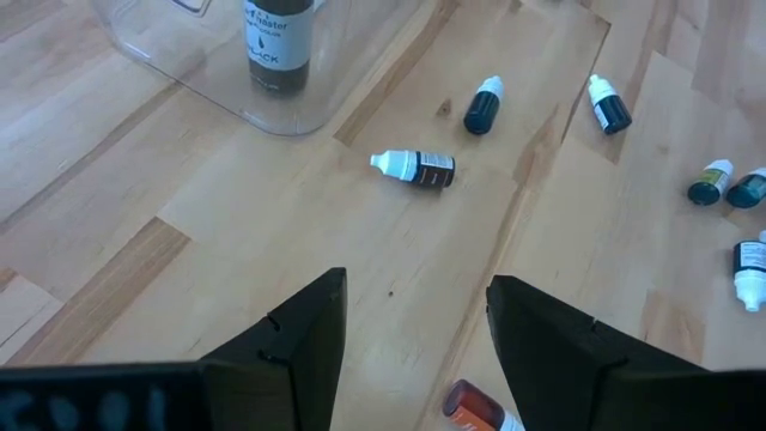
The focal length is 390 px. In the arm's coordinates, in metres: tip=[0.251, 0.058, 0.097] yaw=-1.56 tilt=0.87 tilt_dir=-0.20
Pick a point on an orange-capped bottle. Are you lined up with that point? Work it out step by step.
Orange-capped bottle: at (480, 411)
Where the gripper would land if it went straight down: (360, 348)
Offset right in the image ≈ 0.055 m
Offset up in the image ≈ -0.029 m
Image right, in the arm's axes = (cos(yaw), sin(yaw)) = (cos(-1.56), sin(-1.56)) = (0.011, -1.000)
Image up, in the arm's axes = (-sin(yaw), cos(yaw)) = (1.000, 0.011)
Move = offset right * image right + offset up * image up = 0.055 * (0.011, -1.000) + (-0.029) * (1.000, 0.011) = (-0.028, -0.055) m
Target = tip + move = (0.251, 0.058) + (-0.028, -0.055) = (0.223, 0.003) m
Distance to move = sqrt((-0.028)^2 + (-0.055)^2) = 0.062 m
Lined up (within 0.02 m)? 0.062 >= 0.02, so no
